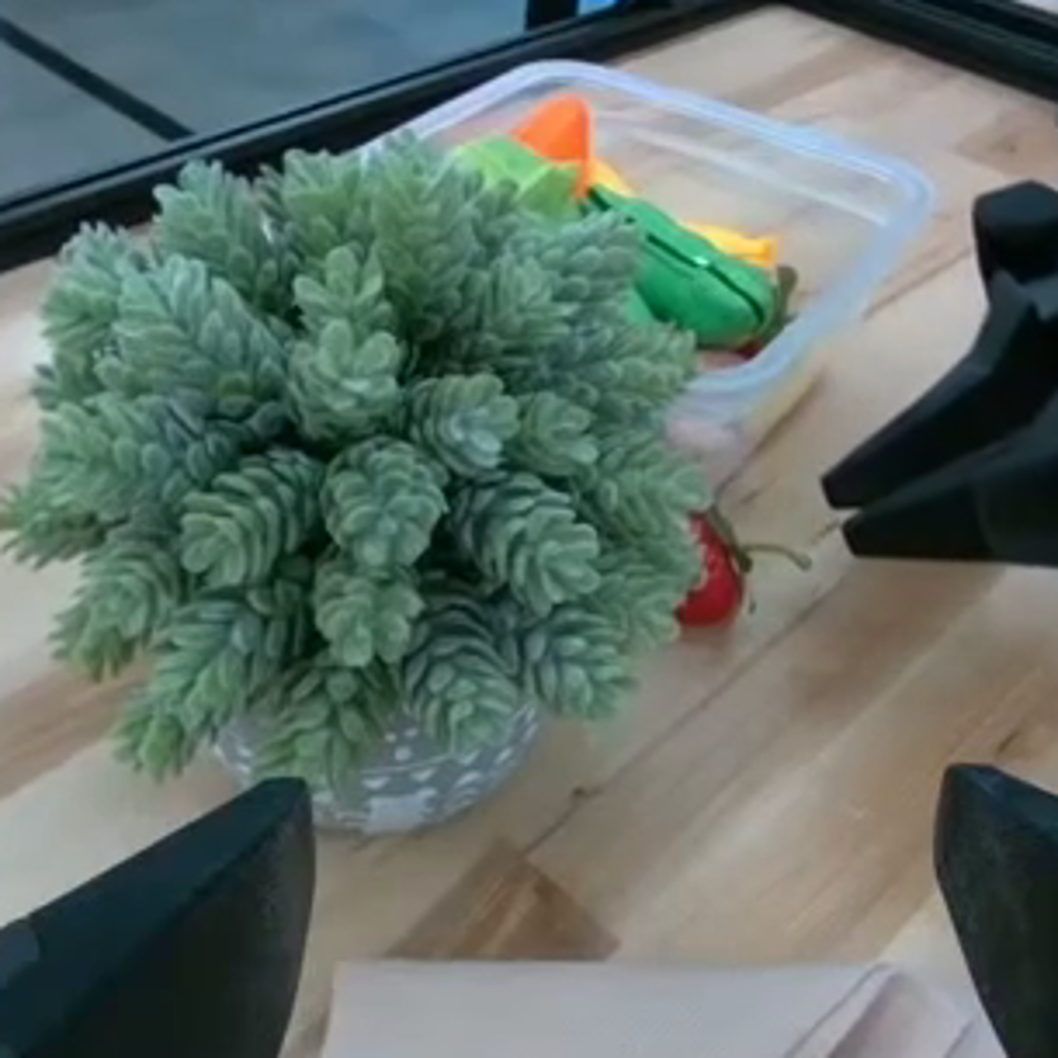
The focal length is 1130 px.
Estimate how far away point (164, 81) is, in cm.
257.0
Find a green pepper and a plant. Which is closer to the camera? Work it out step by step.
Green pepper: at (702, 286), depth: about 36.5 cm
Plant: at (362, 490), depth: about 18.5 cm
Depths: 18.5 < 36.5
Closer to the camera: plant
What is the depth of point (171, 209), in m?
0.21
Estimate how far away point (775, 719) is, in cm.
30.9
